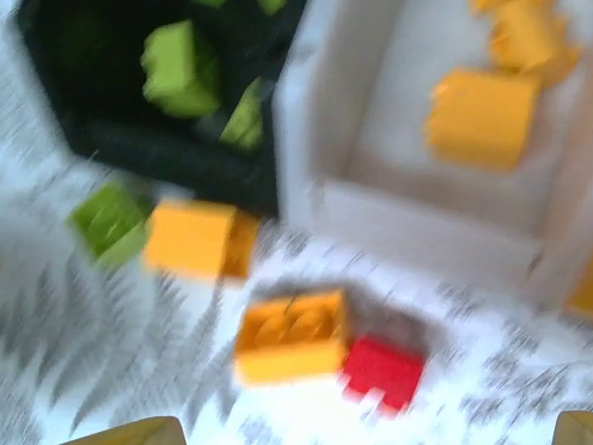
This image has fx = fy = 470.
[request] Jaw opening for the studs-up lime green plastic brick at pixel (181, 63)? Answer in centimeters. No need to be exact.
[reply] 4
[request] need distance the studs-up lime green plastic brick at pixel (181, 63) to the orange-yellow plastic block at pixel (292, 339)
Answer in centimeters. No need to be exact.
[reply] 14
